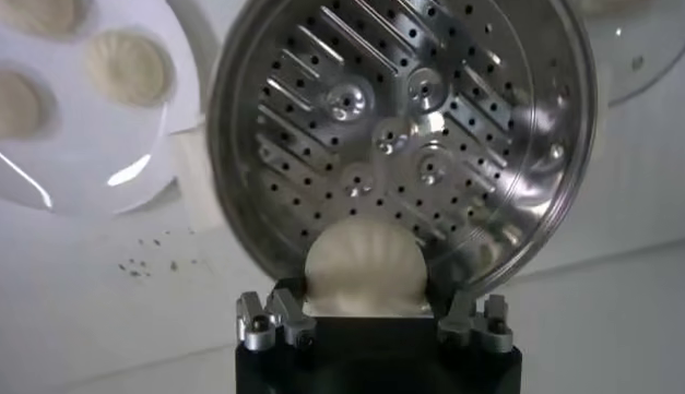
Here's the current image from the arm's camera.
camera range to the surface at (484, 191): 14.2 inches
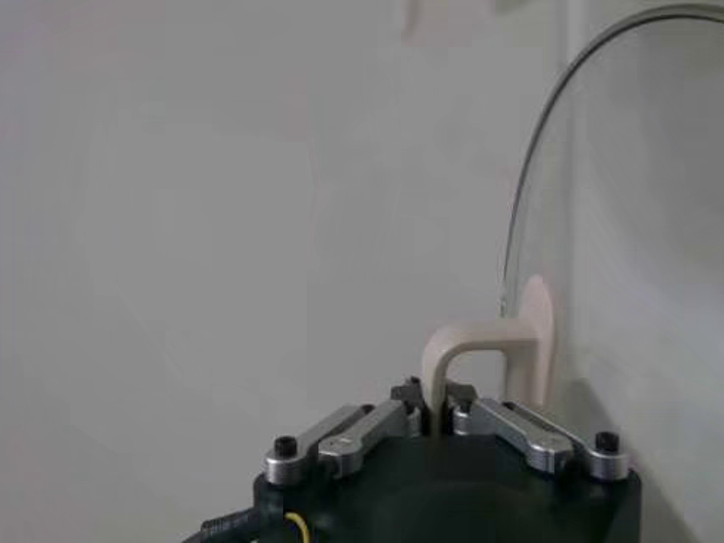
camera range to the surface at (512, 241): 22.8 inches
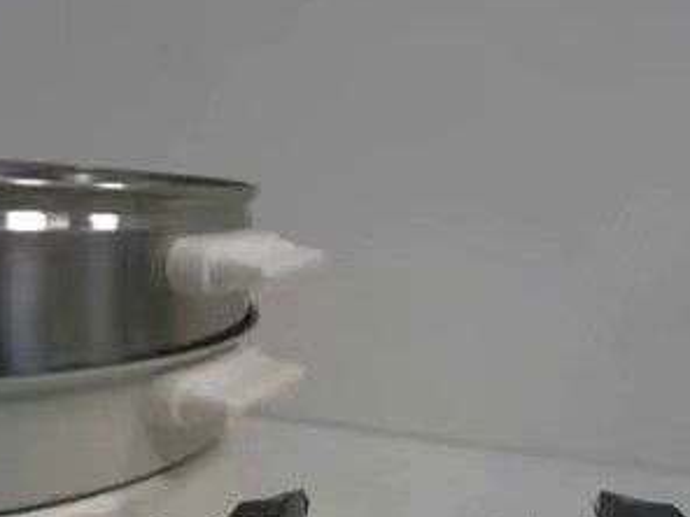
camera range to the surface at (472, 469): 24.2 inches
